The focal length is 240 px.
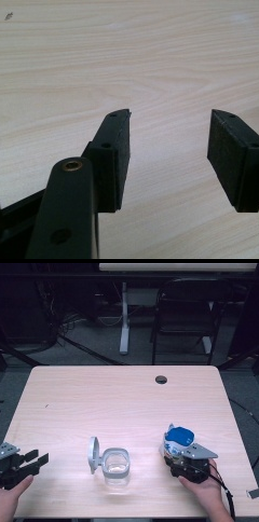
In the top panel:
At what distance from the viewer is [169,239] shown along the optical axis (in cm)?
16.3

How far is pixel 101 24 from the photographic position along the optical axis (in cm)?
29.1

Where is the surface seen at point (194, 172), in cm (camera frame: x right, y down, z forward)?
(5.6, 3.6, 19.4)

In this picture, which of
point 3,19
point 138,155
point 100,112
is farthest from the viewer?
point 3,19

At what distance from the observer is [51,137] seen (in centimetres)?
20.0

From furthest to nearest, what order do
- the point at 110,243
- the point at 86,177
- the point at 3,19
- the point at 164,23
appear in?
the point at 164,23
the point at 3,19
the point at 110,243
the point at 86,177

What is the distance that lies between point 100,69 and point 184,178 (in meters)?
0.14

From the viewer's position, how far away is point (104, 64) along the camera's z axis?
0.25m

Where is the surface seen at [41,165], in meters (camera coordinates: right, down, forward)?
(-0.066, 0.027, 0.186)

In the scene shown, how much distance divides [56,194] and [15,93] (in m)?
0.18

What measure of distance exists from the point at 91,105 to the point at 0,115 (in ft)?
0.24

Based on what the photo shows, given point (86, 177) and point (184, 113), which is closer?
point (86, 177)

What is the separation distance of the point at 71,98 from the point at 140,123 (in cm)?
6.8

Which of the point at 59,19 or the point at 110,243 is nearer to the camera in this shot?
the point at 110,243

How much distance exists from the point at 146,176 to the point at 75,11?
230mm

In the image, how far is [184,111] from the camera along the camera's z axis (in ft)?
0.75

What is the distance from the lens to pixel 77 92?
22.8 centimetres

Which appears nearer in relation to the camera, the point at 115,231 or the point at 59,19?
the point at 115,231

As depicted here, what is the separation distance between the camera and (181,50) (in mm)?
282

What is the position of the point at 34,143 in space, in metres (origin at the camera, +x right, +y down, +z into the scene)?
(-0.075, 0.011, 0.196)

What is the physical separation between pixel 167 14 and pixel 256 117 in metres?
0.19

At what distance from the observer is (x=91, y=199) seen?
0.202 feet

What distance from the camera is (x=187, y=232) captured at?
0.17 m
